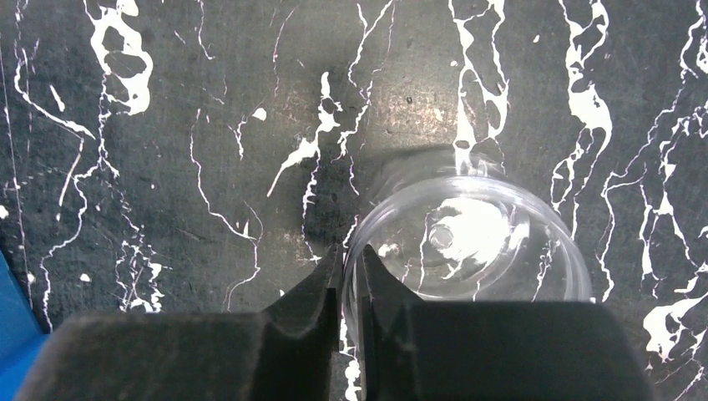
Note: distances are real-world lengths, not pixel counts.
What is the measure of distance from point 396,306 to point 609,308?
0.187 m

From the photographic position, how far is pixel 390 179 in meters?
0.178

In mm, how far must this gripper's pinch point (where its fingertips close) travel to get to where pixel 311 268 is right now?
48

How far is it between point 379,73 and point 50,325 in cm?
21.6

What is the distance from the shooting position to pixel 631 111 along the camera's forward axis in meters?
0.175

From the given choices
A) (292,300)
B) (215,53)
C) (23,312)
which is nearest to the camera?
(292,300)

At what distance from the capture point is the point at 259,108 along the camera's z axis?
6.58 inches

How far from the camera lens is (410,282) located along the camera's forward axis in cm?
19.2

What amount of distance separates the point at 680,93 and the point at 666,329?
0.134 m

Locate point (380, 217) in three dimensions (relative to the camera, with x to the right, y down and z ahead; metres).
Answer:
(0.013, 0.007, 0.178)

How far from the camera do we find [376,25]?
160mm

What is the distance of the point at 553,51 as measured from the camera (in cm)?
16.6

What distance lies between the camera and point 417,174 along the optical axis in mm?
178

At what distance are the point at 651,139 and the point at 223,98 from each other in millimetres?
210

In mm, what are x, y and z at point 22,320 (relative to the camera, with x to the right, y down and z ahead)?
(-169, 59, 182)

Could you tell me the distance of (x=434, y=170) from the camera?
17.8cm

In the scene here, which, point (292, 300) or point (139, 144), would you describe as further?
point (139, 144)

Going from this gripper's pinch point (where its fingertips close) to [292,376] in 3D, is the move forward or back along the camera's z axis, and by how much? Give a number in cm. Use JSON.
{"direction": "back", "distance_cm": 9.7}

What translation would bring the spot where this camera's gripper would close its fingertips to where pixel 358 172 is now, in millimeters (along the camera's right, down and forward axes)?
(4, -35, 28)

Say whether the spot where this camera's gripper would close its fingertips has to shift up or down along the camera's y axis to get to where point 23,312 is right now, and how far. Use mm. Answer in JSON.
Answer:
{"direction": "down", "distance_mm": 37}

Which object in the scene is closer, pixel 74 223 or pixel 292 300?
pixel 292 300

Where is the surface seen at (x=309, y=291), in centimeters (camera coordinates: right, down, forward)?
(-1.2, 2.2, 9.3)

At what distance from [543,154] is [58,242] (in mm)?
247

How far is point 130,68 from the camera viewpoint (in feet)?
0.526

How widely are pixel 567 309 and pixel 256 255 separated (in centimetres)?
16.9

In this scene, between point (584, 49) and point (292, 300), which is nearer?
point (292, 300)

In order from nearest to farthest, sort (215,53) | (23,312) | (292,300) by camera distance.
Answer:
(292,300) → (215,53) → (23,312)
